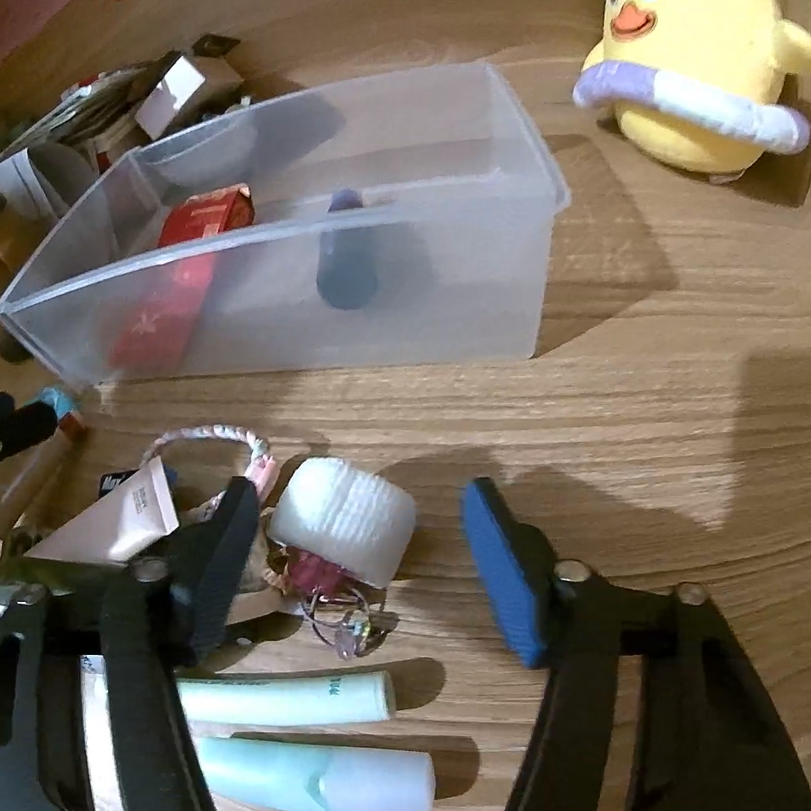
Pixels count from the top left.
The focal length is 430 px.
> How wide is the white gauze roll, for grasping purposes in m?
0.024 m
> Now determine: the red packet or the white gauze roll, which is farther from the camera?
The red packet
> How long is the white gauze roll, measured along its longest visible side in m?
0.036 m
